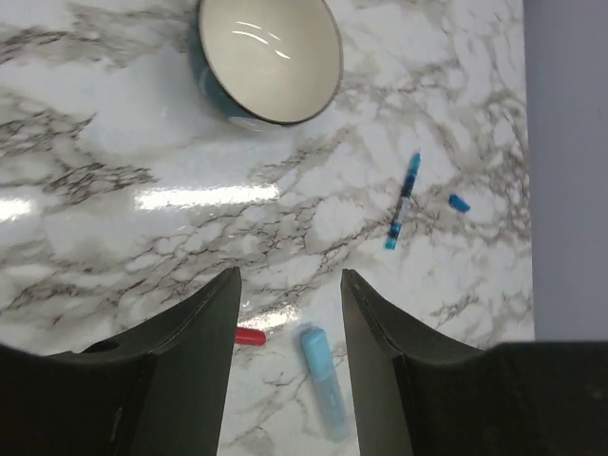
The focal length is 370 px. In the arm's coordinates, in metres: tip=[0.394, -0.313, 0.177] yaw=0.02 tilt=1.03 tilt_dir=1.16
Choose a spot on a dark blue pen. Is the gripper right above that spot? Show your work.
Dark blue pen: at (400, 216)
Going straight down, the gripper lands at: (176, 260)
Offset right in the picture ≈ 0.235 m
Offset up in the picture ≈ 0.041 m
Picture right, in the arm's axes = (cos(yaw), sin(yaw)) = (cos(0.02), sin(0.02)) = (1.000, 0.020)
Picture up, in the arm's axes = (-sin(yaw), cos(yaw)) = (-0.020, 1.000)
Move = offset right * picture right + offset up * picture up = 0.235 * (1.000, 0.020) + 0.041 * (-0.020, 1.000) = (0.234, 0.046) m
Goal = tip + move = (0.394, -0.313) + (0.234, 0.046) = (0.628, -0.267) m
Length of the move = sqrt(0.234^2 + 0.046^2) = 0.238 m
Lined up (within 0.02 m)? 0.238 >= 0.02, so no
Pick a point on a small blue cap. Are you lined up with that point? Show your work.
Small blue cap: at (457, 201)
Going straight down, the gripper lands at: (176, 260)
Offset right in the picture ≈ 0.339 m
Offset up in the picture ≈ 0.062 m
Picture right, in the arm's axes = (cos(yaw), sin(yaw)) = (cos(0.02), sin(0.02)) = (1.000, 0.020)
Picture up, in the arm's axes = (-sin(yaw), cos(yaw)) = (-0.020, 1.000)
Move = offset right * picture right + offset up * picture up = 0.339 * (1.000, 0.020) + 0.062 * (-0.020, 1.000) = (0.338, 0.069) m
Goal = tip + move = (0.394, -0.313) + (0.338, 0.069) = (0.732, -0.244) m
Length of the move = sqrt(0.338^2 + 0.069^2) = 0.345 m
Lined up (within 0.02 m)? 0.345 >= 0.02, so no
